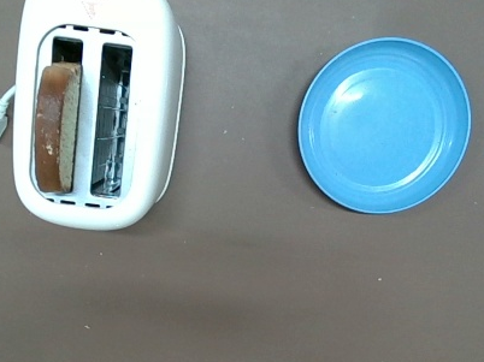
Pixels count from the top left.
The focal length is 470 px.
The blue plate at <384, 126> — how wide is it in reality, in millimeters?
Roughly 196 millimeters
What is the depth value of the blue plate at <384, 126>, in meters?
Roughly 0.546 meters
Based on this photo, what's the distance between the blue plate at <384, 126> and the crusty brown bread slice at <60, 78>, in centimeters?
Roughly 37.6 centimeters
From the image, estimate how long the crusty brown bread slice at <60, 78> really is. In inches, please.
Roughly 3.9 inches
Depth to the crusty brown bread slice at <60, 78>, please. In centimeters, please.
Roughly 34.8 centimeters
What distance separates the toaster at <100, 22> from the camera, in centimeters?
Roughly 38.0 centimeters
